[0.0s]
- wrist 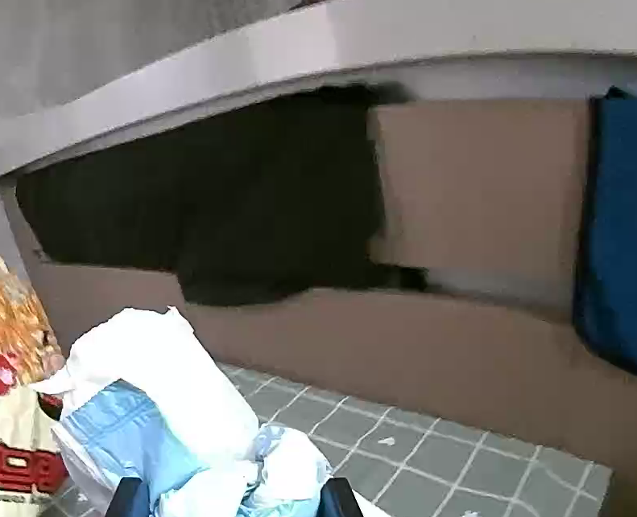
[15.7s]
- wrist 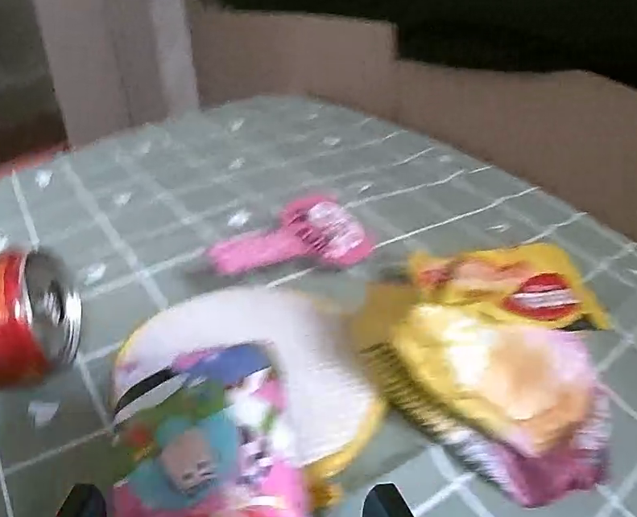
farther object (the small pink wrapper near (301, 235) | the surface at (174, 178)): surface at (174, 178)
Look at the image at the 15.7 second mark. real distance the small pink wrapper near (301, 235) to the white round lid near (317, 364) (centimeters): 8.7
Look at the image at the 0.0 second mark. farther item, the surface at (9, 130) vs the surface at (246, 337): surface at (9, 130)
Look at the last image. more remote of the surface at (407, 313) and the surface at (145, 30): surface at (145, 30)
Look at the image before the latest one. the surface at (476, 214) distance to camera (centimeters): 34.6
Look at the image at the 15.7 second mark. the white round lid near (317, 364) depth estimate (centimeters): 18.6
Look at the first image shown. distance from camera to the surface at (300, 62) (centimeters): 35.3
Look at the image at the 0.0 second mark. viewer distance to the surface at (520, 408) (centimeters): 36.7
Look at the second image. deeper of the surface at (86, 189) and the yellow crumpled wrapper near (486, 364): surface at (86, 189)
